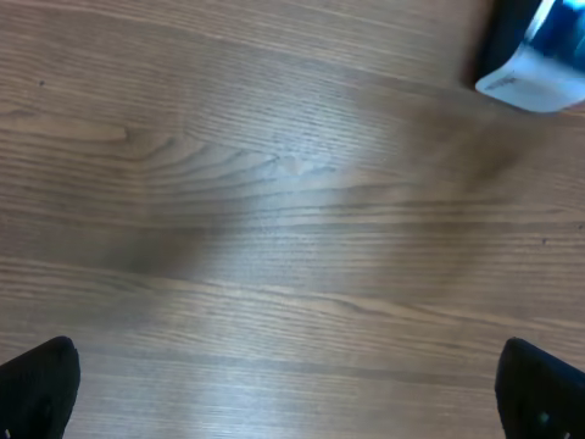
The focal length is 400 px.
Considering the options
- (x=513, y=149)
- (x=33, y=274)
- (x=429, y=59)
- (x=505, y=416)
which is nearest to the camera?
(x=505, y=416)

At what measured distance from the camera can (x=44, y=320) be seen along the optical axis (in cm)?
33.7

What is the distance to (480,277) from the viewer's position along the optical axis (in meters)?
0.416

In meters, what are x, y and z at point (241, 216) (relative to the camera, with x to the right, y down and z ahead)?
(-0.046, -0.003, 0.360)

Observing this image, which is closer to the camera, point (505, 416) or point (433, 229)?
point (505, 416)

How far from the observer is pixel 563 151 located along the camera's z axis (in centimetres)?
41.7

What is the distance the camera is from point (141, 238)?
1.132 ft

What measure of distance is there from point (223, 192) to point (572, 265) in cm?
38.4

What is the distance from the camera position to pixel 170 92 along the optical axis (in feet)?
1.101

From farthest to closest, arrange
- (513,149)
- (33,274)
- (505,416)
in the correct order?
(513,149) > (33,274) > (505,416)

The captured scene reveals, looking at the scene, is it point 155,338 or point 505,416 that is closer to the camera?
point 505,416

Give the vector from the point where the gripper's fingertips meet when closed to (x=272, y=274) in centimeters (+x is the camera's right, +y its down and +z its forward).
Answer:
(-1.6, 1.8, 27.7)

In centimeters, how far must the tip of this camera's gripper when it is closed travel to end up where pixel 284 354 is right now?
30.4

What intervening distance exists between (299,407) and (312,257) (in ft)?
0.501

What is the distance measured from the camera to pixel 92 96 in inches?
12.76

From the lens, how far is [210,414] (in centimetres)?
37.6

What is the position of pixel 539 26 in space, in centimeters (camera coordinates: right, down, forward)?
(19.7, -15.5, 31.9)

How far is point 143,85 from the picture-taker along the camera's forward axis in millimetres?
331

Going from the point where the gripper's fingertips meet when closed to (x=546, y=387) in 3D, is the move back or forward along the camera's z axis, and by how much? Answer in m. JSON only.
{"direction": "back", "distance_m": 0.019}

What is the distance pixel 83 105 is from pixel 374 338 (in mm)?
343

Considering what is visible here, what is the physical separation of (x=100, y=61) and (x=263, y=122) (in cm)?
14.4

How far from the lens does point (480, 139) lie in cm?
39.7

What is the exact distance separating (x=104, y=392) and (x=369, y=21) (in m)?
0.416

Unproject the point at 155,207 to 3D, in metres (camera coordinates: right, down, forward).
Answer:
(-0.121, -0.010, 0.344)

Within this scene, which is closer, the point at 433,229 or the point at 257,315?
the point at 257,315

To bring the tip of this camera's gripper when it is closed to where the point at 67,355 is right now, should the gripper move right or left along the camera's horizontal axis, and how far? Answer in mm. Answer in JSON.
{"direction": "left", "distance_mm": 49}

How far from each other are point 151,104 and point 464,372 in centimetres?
41.3
